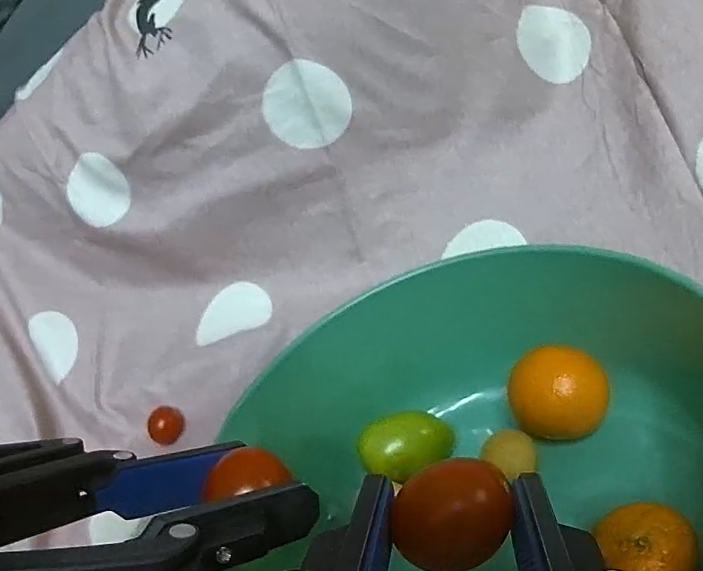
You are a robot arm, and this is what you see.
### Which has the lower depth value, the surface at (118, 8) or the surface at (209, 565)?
surface at (209, 565)

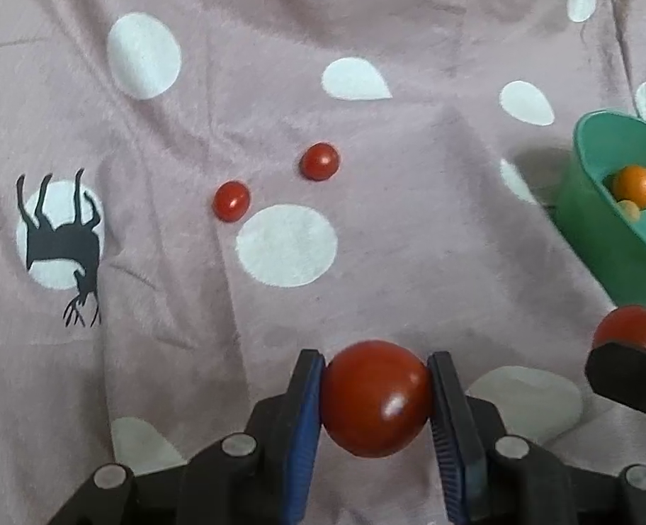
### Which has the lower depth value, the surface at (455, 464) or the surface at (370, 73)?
surface at (455, 464)

